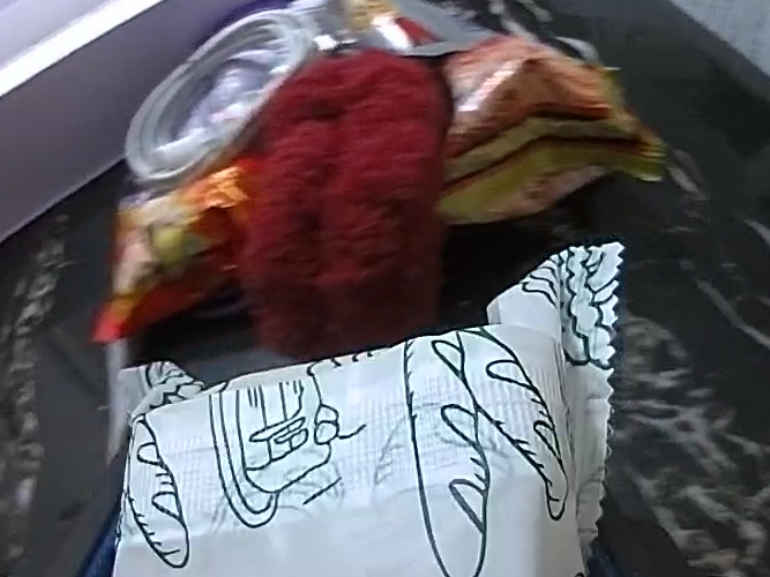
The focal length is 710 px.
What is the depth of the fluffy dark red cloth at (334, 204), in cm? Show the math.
Real span ≈ 4.2 cm
Edges: (256, 199), (438, 211)
Span in pixels = √((438 − 256)² + (211 − 199)²) = 182 px
Distance = focal length × real span / span in pixels = 710 × 4.2 / 182 = 16.4 cm
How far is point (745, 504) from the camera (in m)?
0.142
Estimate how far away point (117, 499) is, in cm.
9.3
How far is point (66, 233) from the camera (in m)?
0.282
